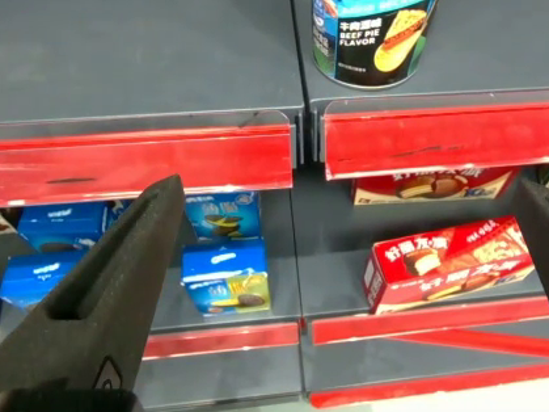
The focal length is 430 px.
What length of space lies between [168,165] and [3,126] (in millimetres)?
88

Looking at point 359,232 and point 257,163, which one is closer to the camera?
point 257,163

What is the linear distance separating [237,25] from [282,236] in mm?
410

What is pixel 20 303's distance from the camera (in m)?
0.492

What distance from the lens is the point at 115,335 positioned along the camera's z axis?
8.7cm

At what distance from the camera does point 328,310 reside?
0.594 metres

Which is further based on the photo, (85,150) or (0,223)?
(0,223)

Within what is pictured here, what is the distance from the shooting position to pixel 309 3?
294 mm

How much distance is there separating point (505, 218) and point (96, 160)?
1.584 ft

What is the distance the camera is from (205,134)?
0.243 m

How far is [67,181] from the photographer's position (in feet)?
0.842

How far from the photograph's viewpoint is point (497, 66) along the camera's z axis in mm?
247

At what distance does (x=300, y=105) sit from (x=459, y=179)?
0.466 metres

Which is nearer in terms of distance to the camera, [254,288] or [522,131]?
[522,131]

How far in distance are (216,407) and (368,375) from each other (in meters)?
0.346

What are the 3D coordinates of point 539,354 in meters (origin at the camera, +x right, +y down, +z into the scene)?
(0.583, 0.329, 0.881)

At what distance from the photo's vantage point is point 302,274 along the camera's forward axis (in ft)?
2.047

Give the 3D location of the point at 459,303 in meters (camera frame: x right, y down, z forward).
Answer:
(0.261, 0.138, 0.579)

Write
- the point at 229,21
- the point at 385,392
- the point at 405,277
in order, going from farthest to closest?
the point at 385,392
the point at 405,277
the point at 229,21

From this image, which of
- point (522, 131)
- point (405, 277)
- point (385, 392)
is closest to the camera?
point (522, 131)

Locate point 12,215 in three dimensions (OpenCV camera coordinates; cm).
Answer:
(-36.5, 1.4, 64.0)

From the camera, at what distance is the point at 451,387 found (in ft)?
3.001
